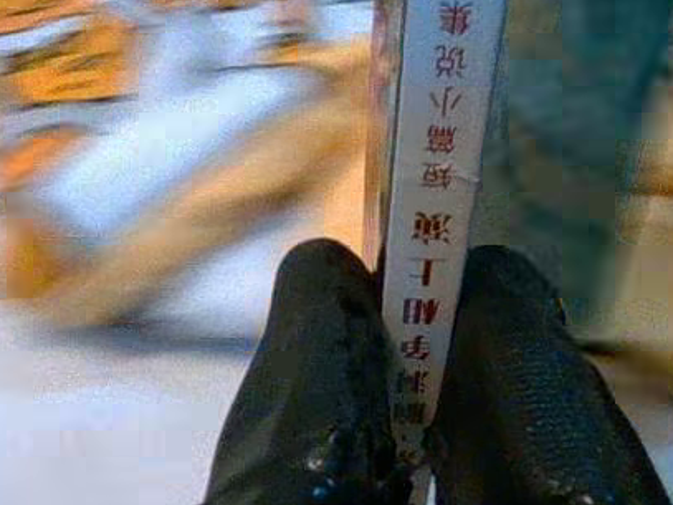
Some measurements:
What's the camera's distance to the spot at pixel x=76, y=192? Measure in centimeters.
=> 28 centimeters
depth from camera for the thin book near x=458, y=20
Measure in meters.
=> 0.06 meters
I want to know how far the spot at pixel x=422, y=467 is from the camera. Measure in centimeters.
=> 9 centimeters
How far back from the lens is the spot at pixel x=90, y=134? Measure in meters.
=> 0.39 meters
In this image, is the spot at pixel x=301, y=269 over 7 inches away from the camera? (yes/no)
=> no
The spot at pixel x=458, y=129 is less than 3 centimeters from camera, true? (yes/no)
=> no
